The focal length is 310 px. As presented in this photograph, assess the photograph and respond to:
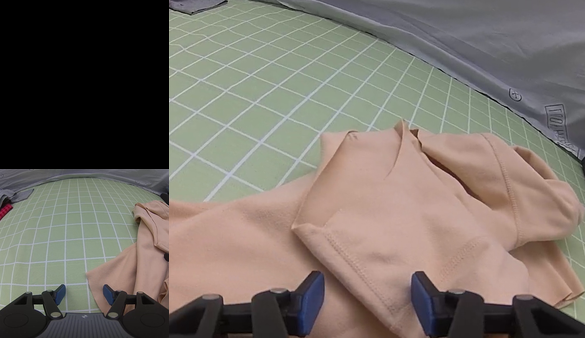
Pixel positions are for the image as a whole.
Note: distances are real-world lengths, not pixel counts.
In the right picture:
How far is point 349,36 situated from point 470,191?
0.37 meters

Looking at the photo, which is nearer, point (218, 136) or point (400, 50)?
point (218, 136)

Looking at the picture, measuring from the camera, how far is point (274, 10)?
19.97 inches

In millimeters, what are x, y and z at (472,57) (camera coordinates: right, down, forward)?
(174, -205, 532)

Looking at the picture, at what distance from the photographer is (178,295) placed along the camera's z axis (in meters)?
0.11

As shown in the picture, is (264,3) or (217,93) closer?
(217,93)

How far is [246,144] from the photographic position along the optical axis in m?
0.26

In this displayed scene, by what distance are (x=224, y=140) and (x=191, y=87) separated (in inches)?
3.81

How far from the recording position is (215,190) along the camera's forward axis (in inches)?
8.37

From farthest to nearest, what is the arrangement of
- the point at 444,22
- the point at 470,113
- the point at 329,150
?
the point at 444,22 → the point at 470,113 → the point at 329,150

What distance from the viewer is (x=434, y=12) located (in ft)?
1.67

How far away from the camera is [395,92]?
410 millimetres

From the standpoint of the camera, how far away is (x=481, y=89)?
1.757 ft

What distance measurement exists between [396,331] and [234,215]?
0.10 metres

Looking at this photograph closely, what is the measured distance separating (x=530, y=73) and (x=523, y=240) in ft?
1.27

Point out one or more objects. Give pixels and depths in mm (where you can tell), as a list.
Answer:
- crumpled peach garment [398, 219]
- grey carrot-print quilt [448, 15]: 503 mm

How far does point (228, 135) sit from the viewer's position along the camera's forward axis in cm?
25.7

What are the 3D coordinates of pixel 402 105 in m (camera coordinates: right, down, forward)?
(0.032, -0.081, 0.392)
